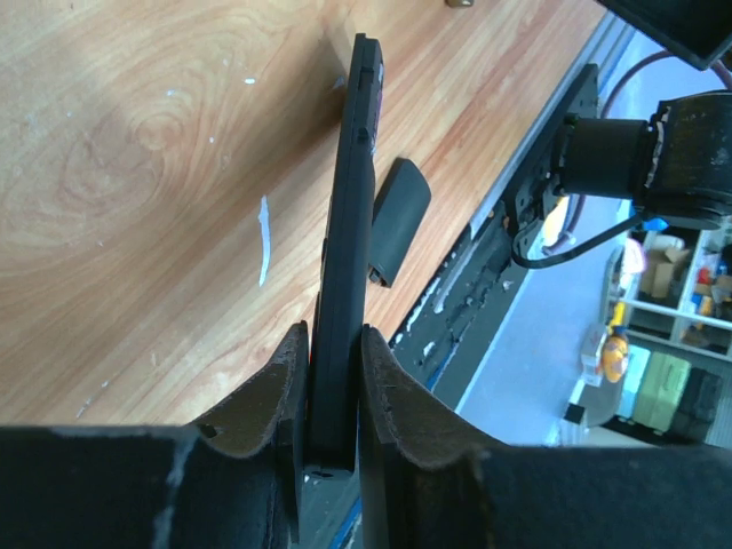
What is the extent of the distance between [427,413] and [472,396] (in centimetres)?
33.2

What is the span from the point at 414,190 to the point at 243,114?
0.110 metres

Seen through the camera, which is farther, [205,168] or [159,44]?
[205,168]

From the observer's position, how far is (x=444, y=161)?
28.3 cm

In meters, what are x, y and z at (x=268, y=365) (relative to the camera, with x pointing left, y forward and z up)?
(0.021, 0.107, -0.020)

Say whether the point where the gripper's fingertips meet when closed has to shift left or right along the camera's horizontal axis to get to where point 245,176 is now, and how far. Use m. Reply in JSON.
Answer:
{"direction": "left", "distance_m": 0.032}

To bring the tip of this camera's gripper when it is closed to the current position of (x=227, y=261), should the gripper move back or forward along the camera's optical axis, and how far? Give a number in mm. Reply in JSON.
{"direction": "forward", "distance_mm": 22}

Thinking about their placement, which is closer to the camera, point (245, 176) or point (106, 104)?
point (106, 104)

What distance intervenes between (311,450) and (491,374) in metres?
0.341

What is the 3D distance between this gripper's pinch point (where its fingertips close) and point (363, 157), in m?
0.055

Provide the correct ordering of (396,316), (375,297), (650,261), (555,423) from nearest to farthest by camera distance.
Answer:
1. (375,297)
2. (396,316)
3. (555,423)
4. (650,261)

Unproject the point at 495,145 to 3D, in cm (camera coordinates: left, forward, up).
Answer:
(-8.6, 33.5, 8.6)

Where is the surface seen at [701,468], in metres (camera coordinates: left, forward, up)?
(-0.023, 0.035, -0.013)

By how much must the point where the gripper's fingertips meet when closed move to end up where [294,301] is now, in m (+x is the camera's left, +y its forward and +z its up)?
(0.020, 0.056, 0.008)

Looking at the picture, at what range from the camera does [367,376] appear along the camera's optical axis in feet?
0.339

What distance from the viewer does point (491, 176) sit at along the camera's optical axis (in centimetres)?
34.2

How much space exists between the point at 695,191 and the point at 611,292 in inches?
20.15

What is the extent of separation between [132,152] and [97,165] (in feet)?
0.035

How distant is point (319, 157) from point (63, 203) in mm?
100

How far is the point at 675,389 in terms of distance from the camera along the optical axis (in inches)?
149.48

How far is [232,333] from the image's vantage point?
181 millimetres

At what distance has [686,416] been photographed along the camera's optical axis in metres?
3.741

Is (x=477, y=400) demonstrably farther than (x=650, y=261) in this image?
No

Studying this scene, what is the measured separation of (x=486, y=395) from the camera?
0.429 meters

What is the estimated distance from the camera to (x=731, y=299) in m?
4.108

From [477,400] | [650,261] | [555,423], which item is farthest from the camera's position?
[650,261]

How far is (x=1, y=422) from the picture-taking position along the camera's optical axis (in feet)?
0.399
